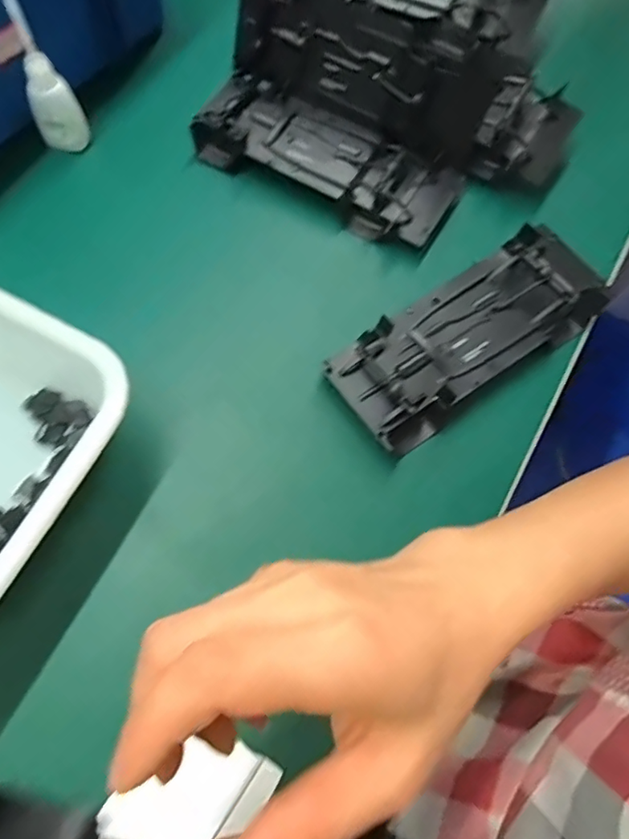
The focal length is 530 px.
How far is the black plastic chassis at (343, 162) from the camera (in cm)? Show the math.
Endpoints: (203, 106), (446, 220)
Real size ~ 19.8 cm
Size in the image = sqrt((446 - 203)**2 + (220 - 106)**2) = 268 px
Distance = focal length * real size / size in the image = 530 * 19.8 / 268 = 39.2 cm
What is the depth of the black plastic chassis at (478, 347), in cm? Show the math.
Endpoints: (354, 415), (580, 258)
Real size ~ 17.9 cm
Size in the image = sqrt((580 - 354)**2 + (415 - 258)**2) = 275 px
Distance = focal length * real size / size in the image = 530 * 17.9 / 275 = 34.5 cm
